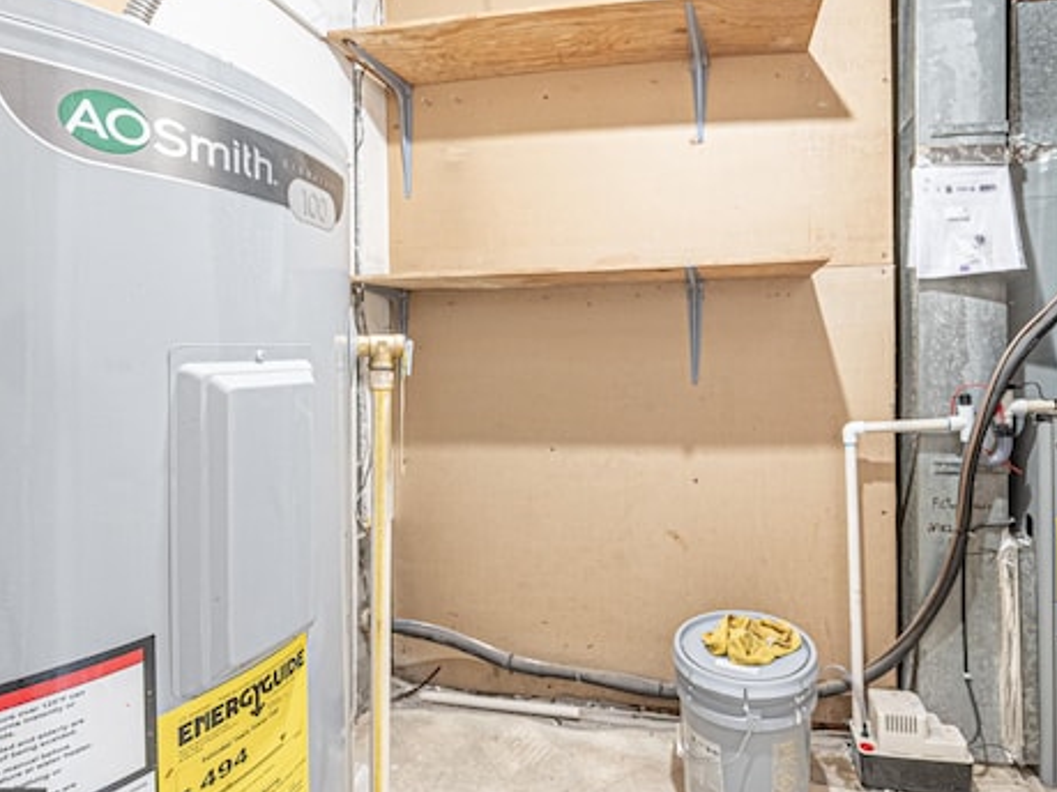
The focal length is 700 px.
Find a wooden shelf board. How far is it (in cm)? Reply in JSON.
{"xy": [592, 33], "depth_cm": 157.1}
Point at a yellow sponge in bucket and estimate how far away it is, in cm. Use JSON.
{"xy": [751, 638], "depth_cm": 135.6}
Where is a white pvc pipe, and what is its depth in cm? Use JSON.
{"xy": [857, 535], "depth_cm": 153.1}
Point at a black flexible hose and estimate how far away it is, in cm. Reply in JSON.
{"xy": [1012, 367], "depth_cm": 140.5}
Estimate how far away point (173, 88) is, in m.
0.61
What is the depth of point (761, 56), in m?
1.67
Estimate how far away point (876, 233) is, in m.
1.64
